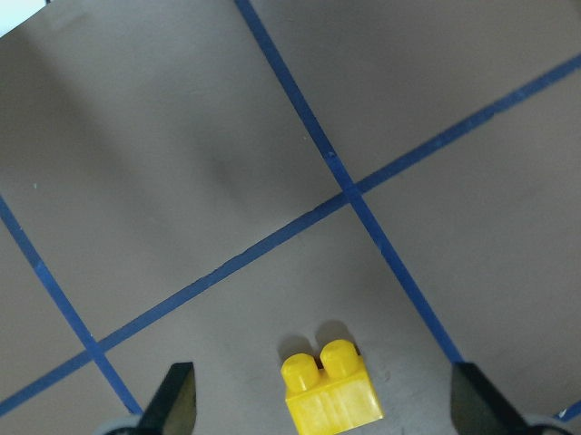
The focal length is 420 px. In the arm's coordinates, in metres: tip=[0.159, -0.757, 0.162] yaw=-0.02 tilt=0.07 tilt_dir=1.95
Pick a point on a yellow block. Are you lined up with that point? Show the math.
Yellow block: at (330, 391)
Where the gripper would land: (317, 283)
Error right in the image ≈ 0.007 m
Error up in the image ≈ -0.073 m
Image right, in the arm's axes = (cos(yaw), sin(yaw)) = (cos(-0.02), sin(-0.02)) = (1.000, -0.020)
Image up, in the arm's axes = (-sin(yaw), cos(yaw)) = (0.020, 1.000)
Move = error right × image right + error up × image up = 0.007 × (1.000, -0.020) + (-0.073) × (0.020, 1.000) = (0.006, -0.073) m
Target = tip + move = (0.159, -0.757) + (0.006, -0.073) = (0.165, -0.830) m
Distance to move = √(0.006² + (-0.073)²) = 0.073 m
Lined up (within 0.02 m)? 0.073 ≥ 0.02, so no
